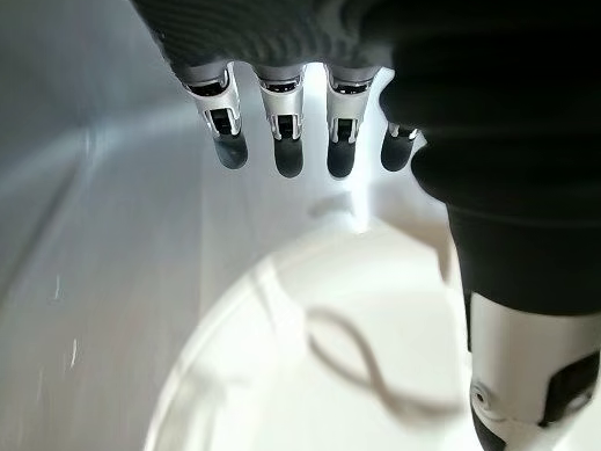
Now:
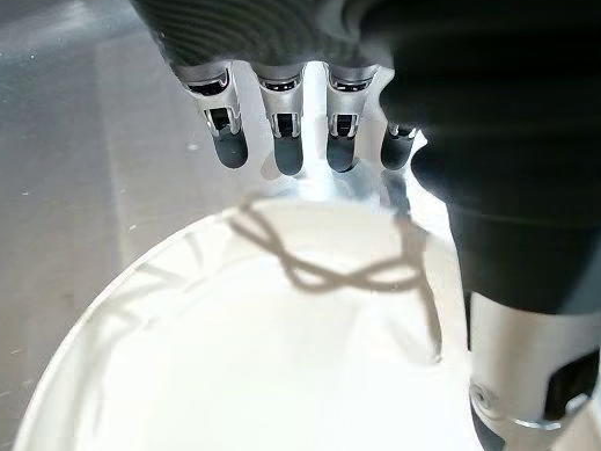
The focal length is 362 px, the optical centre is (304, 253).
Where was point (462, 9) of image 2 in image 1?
on the gripper
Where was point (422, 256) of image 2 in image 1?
hidden
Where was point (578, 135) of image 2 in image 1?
on the gripper
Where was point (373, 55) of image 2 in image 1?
on the gripper
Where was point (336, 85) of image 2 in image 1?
on the gripper
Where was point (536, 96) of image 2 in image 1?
on the gripper
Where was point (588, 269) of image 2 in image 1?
on the gripper
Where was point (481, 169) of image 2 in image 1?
on the gripper
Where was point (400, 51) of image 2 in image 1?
on the gripper
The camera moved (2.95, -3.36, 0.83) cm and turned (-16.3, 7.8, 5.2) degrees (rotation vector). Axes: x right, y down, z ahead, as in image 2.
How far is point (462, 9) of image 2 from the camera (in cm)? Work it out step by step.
Same point in image 1: it moves with the camera, so can't triangulate
Depth by eye ≈ 5.3 cm
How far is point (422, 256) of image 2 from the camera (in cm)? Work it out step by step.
Same point in image 1: hidden, so can't triangulate
Depth by eye ≈ 17.3 cm
